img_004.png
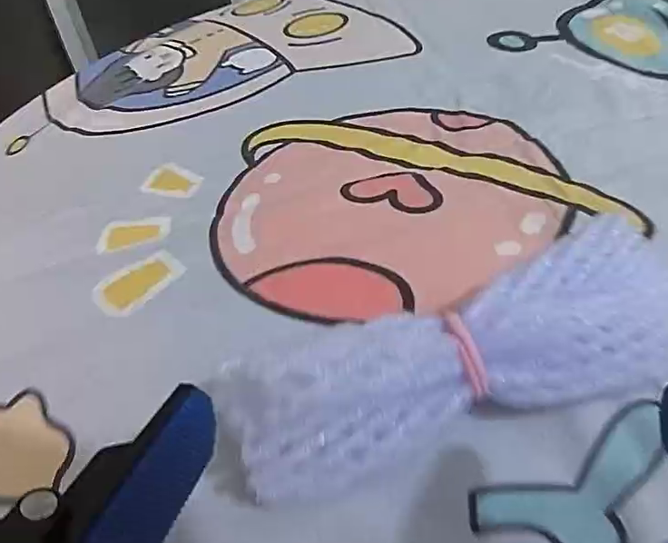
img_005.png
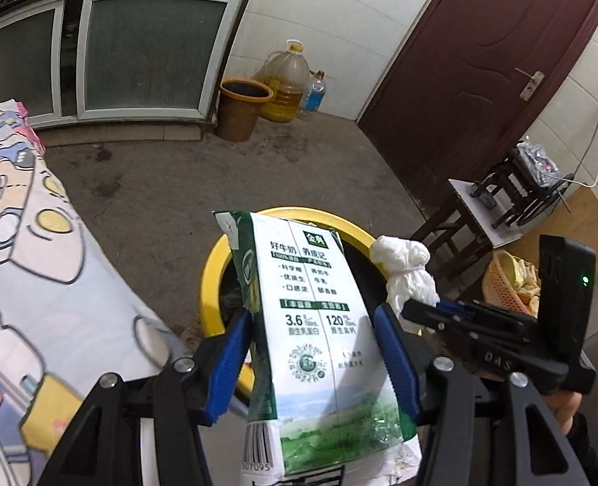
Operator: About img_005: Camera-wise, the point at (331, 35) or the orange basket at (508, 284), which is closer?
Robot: orange basket at (508, 284)
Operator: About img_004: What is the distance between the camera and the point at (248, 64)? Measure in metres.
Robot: 0.365
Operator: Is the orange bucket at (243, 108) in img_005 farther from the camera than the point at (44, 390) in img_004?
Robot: yep
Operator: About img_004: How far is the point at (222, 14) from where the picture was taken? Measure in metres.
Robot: 0.456
